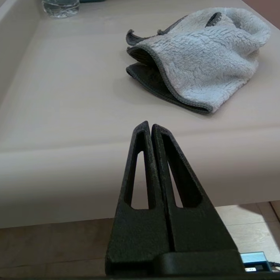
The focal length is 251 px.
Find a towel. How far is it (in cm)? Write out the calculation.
Location: (208, 58)
Edges: (154, 35), (253, 74)
Size in the image = sqrt((253 - 154)^2 + (74 - 35)^2) = 106 px
Real size ≈ 11.0 cm
Depth = focal length * real size / size in the image = 251 * 11.0 / 106 = 26.0 cm
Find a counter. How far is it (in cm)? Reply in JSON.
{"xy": [71, 85], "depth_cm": 28.8}
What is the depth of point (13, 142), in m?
0.224
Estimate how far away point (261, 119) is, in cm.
23.2
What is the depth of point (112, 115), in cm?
24.8
